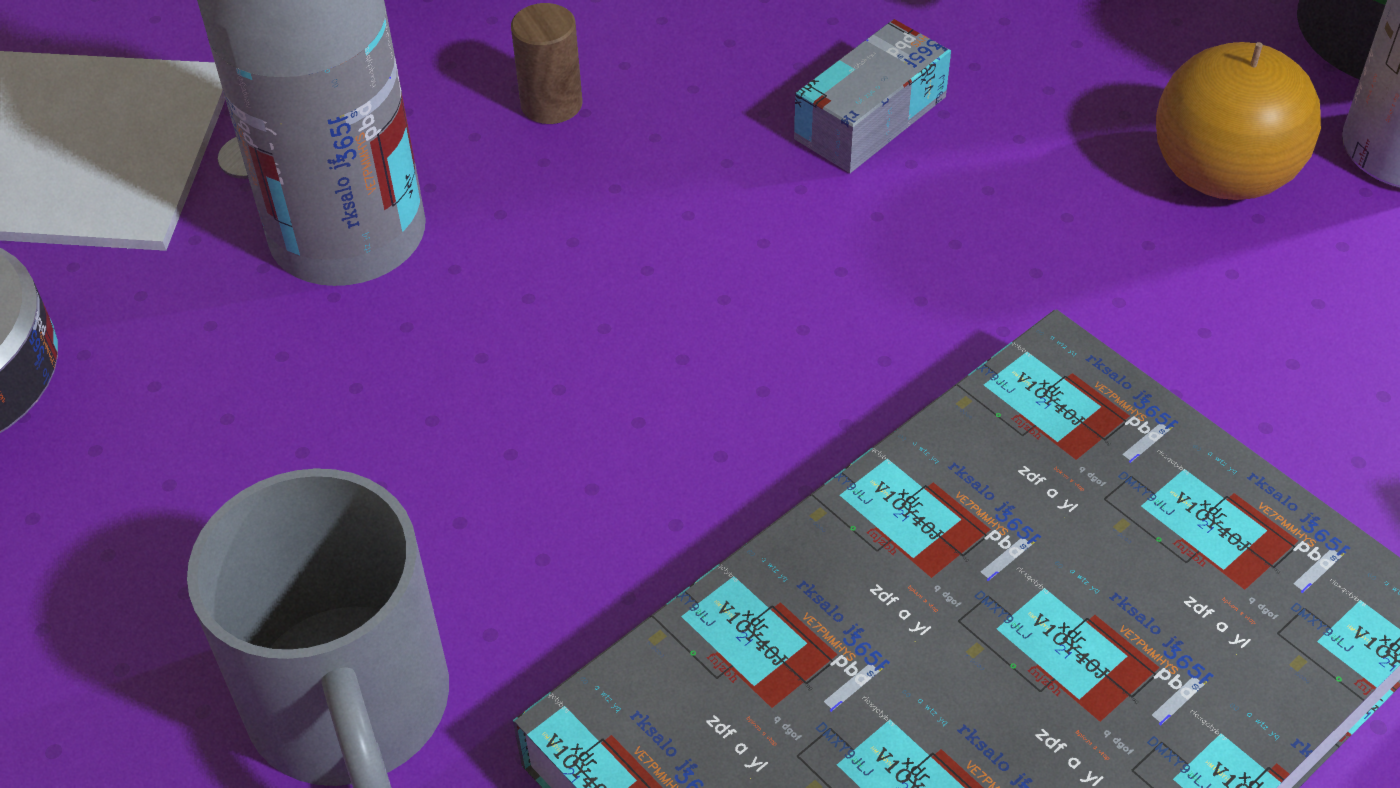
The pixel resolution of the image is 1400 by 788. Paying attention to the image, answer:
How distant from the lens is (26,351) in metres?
0.66

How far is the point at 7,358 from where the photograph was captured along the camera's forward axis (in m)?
0.65

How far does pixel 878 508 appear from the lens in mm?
602

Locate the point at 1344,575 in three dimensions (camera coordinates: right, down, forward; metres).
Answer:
(0.207, 0.058, 0.583)

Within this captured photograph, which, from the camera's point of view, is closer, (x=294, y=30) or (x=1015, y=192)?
(x=294, y=30)

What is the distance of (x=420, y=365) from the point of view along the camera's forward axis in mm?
685

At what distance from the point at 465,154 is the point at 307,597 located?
230mm

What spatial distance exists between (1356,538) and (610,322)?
0.28 m

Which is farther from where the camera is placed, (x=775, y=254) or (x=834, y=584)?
(x=775, y=254)

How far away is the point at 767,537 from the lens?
0.60m

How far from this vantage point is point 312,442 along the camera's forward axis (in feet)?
2.17

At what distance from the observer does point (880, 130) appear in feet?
2.44

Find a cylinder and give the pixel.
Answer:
(547, 63)

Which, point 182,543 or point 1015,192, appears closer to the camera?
point 182,543

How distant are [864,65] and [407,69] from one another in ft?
0.66

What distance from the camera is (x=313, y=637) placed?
606 millimetres

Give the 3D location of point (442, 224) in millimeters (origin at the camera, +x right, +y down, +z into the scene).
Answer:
(-104, -68, 732)

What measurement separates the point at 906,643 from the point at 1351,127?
319mm
